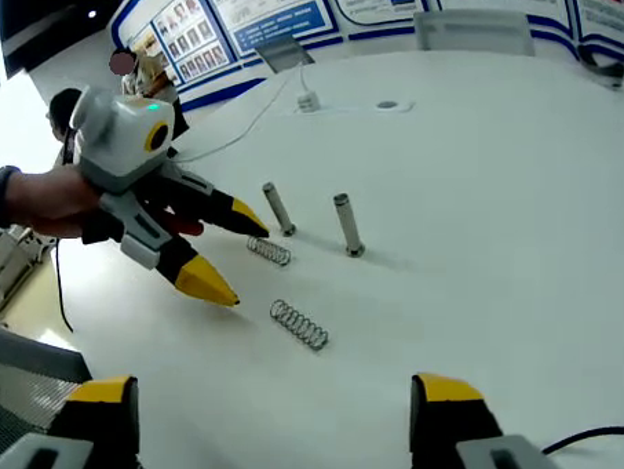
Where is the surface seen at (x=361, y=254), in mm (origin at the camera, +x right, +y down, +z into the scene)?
(42, 17, 245)

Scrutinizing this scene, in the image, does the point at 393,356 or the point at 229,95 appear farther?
the point at 229,95

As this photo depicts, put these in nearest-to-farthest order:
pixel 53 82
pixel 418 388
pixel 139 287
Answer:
pixel 418 388
pixel 139 287
pixel 53 82

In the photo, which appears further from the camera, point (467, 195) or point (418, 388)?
point (467, 195)

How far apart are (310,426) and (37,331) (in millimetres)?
2885

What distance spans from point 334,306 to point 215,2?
315.1 centimetres

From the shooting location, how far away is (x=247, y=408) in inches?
6.57

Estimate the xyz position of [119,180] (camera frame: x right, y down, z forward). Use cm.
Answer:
(-13.8, -4.1, 17.5)

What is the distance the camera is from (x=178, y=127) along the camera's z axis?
2301 millimetres

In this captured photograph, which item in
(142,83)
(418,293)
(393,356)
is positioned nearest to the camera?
(393,356)

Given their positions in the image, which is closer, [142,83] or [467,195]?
[467,195]

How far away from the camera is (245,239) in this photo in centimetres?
31.0

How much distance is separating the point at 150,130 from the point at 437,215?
248 mm

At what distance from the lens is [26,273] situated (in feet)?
8.614

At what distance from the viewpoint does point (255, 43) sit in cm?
232.6

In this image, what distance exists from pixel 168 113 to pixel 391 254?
0.211 metres

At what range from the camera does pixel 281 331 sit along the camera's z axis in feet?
0.687

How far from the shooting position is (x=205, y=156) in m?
0.575

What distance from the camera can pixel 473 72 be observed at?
0.538 meters

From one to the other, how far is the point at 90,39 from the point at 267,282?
518.5 centimetres

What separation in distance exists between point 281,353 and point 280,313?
0.104ft

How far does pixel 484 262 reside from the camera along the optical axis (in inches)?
7.81

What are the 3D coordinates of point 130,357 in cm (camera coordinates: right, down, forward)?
(-17.5, 12.2, 22.5)
